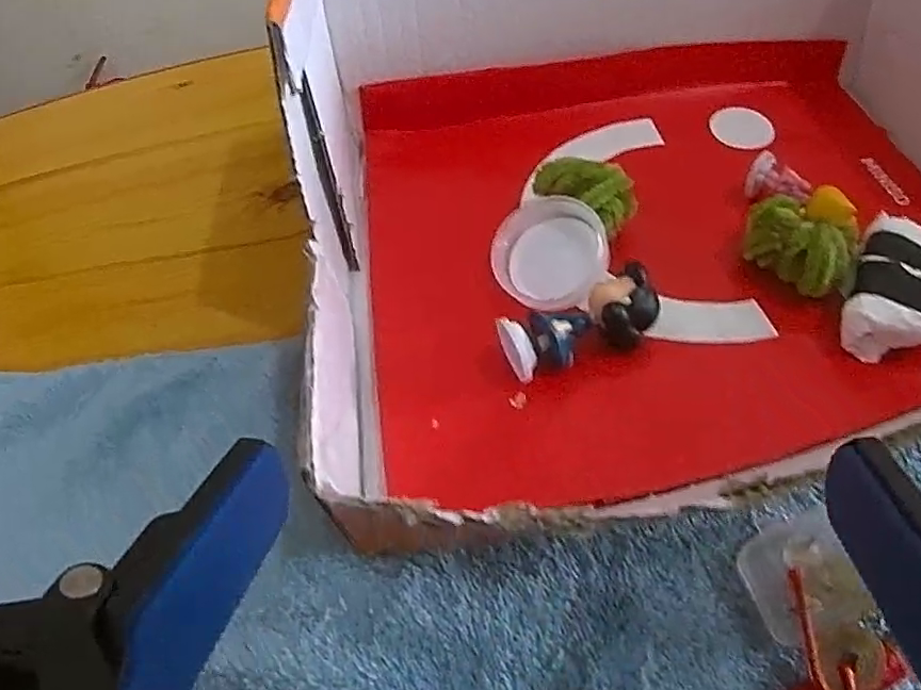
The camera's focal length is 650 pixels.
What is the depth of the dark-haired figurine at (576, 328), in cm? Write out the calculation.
True size ≈ 5.2 cm
Opposite edges: (506, 359), (657, 294)
Size in the image = √((657 − 506)² + (359 − 294)²) = 164 px
Depth = focal length × true size / size in the image = 650 × 5.2 / 164 = 20.6 cm
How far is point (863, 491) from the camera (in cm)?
9.2
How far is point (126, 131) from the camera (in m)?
0.335
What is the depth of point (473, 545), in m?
0.172
